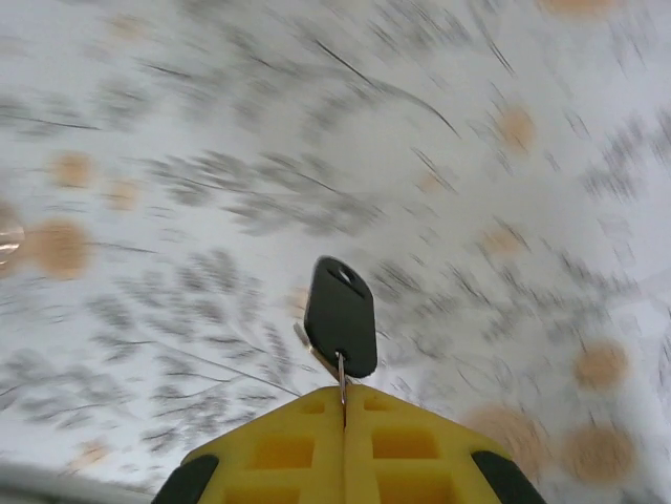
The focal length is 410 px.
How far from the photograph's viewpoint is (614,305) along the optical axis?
0.552 ft

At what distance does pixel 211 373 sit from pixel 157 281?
4.9cm

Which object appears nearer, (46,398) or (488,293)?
(488,293)

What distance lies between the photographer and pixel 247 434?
0.070 meters

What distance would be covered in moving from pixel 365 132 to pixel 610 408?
15.7cm

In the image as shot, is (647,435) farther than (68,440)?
No

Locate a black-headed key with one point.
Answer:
[340,315]

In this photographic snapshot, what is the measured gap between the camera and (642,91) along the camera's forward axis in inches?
6.37

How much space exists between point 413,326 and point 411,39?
122mm

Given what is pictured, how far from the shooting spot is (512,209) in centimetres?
17.1

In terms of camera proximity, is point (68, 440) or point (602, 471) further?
point (68, 440)

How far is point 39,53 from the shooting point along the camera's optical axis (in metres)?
0.190

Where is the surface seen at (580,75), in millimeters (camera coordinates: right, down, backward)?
(98, -71, -164)

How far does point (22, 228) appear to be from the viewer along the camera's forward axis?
0.197m

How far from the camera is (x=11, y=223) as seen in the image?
19.8cm

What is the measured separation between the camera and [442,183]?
0.173 m

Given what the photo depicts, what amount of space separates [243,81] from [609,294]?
0.181 meters

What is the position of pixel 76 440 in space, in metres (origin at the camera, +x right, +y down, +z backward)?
(-0.131, 0.094, -0.201)
